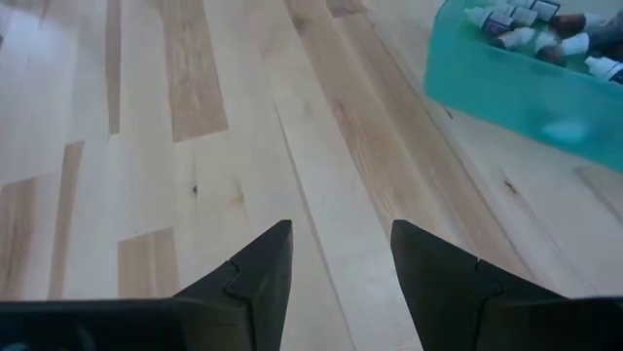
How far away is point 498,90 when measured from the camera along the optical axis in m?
0.231

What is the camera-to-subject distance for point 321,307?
19.3cm

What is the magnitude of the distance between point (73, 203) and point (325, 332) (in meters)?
0.204

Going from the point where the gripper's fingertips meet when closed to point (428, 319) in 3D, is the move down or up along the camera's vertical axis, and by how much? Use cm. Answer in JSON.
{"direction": "down", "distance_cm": 1.8}

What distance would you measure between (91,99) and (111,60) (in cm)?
5.2

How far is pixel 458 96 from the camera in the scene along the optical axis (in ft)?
0.838

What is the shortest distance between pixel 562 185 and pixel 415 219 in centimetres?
11.5

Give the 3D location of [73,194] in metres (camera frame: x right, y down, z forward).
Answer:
(-0.180, 0.013, 0.236)

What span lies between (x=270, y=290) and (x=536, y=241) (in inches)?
8.29

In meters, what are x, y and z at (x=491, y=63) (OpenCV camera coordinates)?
(0.124, -0.078, 0.217)

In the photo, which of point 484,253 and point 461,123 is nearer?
point 484,253

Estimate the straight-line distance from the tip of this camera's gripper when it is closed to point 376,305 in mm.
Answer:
106

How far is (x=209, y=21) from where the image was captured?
0.338 m

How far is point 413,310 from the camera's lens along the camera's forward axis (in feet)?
0.292

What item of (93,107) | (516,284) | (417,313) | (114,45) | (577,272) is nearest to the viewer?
(516,284)

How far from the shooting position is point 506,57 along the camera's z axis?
0.208 meters

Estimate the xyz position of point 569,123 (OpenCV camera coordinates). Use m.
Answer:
(0.184, -0.038, 0.223)

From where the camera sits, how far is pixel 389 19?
332 millimetres

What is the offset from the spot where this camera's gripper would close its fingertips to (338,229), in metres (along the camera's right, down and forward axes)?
(0.007, 0.017, 0.108)

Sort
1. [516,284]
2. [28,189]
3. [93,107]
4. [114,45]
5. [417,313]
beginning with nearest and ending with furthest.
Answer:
[516,284] < [417,313] < [28,189] < [93,107] < [114,45]

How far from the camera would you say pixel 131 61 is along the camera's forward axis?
0.310m

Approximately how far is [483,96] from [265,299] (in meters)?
0.242

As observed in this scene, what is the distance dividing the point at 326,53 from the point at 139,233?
227 mm

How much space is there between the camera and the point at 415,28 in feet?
1.062

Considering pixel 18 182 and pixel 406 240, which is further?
pixel 18 182

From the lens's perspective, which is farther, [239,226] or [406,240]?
[239,226]

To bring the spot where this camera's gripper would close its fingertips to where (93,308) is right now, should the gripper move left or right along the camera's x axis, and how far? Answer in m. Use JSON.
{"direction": "left", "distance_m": 0.035}
